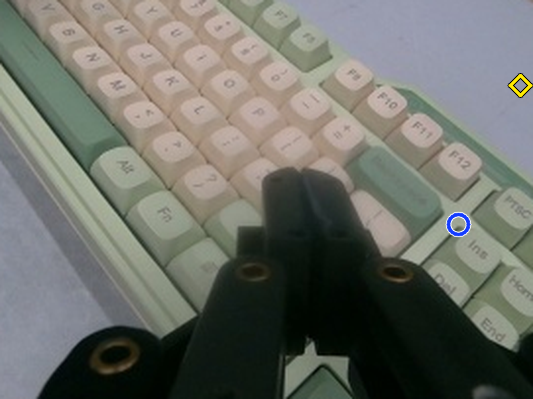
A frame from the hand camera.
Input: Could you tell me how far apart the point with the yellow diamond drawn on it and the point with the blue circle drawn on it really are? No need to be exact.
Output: 17 cm.
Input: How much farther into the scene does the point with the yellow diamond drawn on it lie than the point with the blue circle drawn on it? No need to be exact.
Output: 11 cm.
